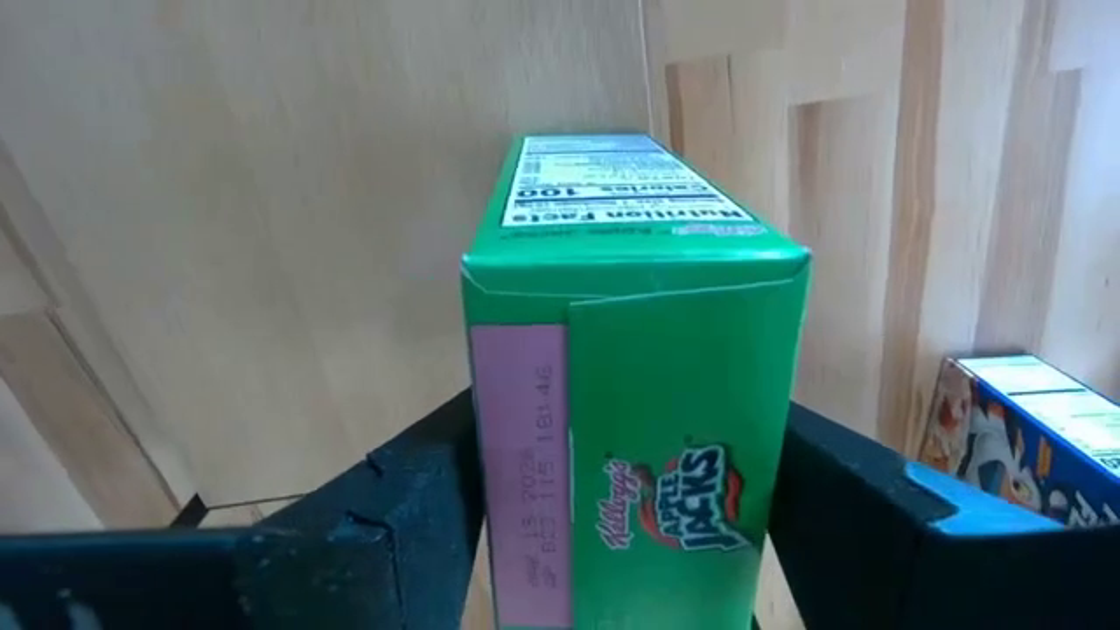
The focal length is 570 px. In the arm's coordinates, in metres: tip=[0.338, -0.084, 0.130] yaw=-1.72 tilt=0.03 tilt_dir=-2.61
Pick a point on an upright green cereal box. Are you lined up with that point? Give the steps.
Upright green cereal box: at (632, 403)
Spot straight below the gripper: (623, 414)
Gap right in the image ≈ -0.003 m
Gap up in the image ≈ 0.019 m
Image right, in the arm's axes = (cos(yaw), sin(yaw)) = (cos(-1.72), sin(-1.72)) = (-0.149, -0.989)
Image up, in the arm's axes = (-sin(yaw), cos(yaw)) = (0.989, -0.149)
Move = gap right × image right + gap up × image up = -0.003 × (-0.149, -0.989) + 0.019 × (0.989, -0.149) = (0.019, 0.000) m
Goal = tip + move = (0.338, -0.084) + (0.019, 0.000) = (0.357, -0.084) m
Length of the move = √(0.019² + 0.000²) = 0.019 m
Lined up (within 0.02 m)? 0.019 < 0.02, so yes
